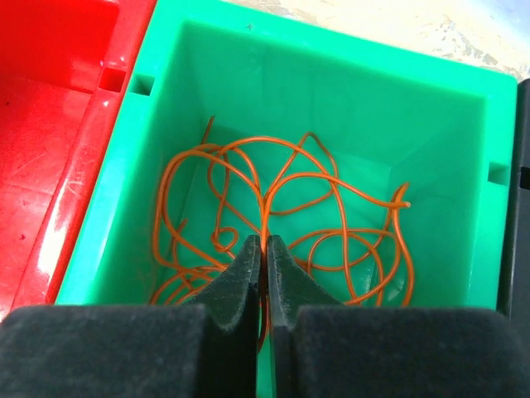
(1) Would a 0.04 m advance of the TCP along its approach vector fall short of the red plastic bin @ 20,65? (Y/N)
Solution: Y.
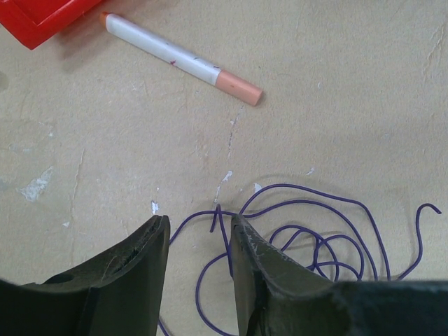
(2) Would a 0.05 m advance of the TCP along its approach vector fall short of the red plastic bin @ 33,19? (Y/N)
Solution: Y.
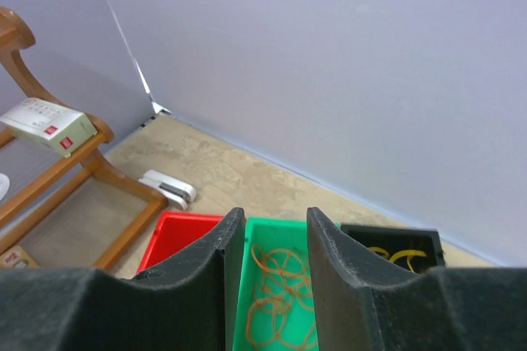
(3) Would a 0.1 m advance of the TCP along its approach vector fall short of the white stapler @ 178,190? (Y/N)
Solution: Y.
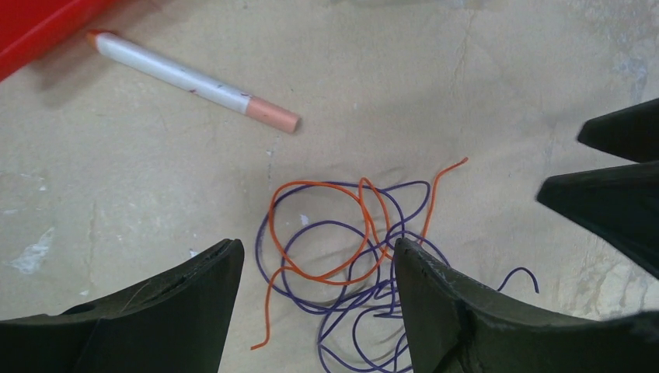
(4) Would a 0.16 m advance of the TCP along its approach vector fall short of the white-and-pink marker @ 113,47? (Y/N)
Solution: N.
